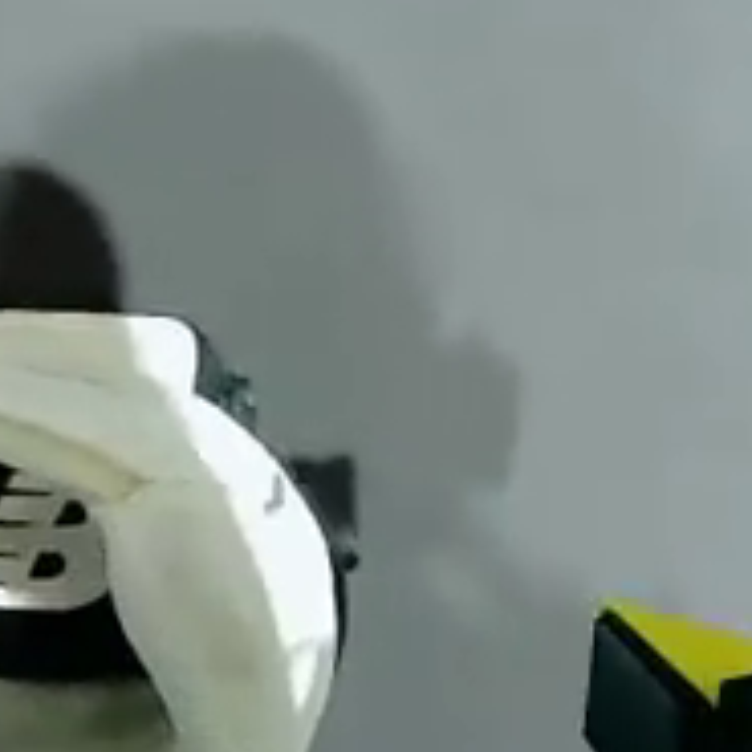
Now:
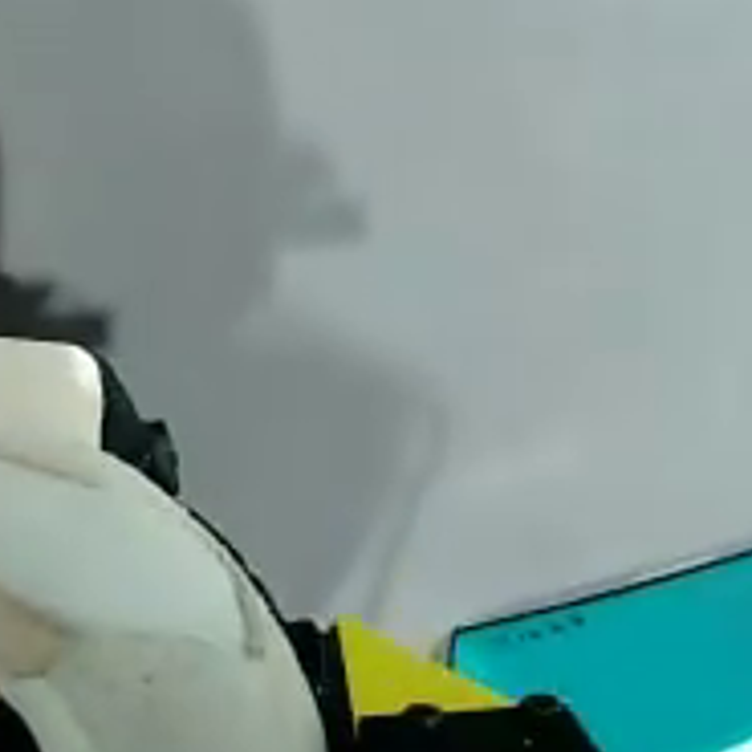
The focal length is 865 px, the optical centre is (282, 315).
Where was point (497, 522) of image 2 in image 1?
out of view
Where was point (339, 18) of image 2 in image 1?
[594, 326]
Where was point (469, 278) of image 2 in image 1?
[734, 634]
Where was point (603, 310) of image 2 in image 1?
out of view
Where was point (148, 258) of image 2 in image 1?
[341, 691]
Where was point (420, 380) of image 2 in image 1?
hidden
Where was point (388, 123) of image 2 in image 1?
[654, 465]
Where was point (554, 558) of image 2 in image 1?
out of view
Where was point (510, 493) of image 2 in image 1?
out of view
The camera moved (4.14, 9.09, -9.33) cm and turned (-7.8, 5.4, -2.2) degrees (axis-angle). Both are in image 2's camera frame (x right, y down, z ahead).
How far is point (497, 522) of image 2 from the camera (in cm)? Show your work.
Match in image 1: out of view, so can't triangulate
Depth: about 38.6 cm
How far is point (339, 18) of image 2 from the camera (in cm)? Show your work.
Match in image 1: (594, 326)
Lens distortion: too large to triangulate
Depth: about 32.3 cm
